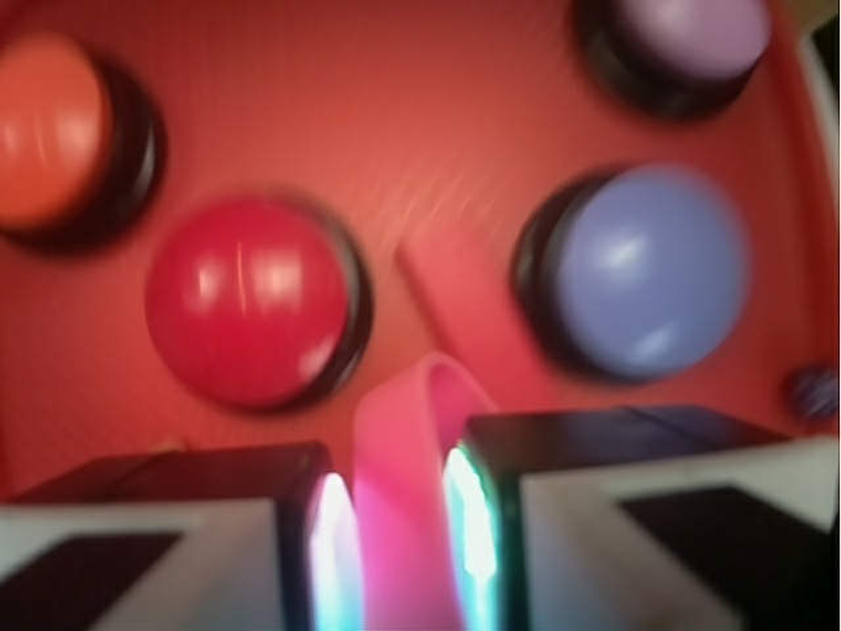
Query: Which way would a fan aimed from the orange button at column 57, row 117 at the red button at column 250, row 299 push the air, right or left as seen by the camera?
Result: right
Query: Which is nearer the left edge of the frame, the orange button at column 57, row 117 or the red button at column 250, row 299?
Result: the orange button
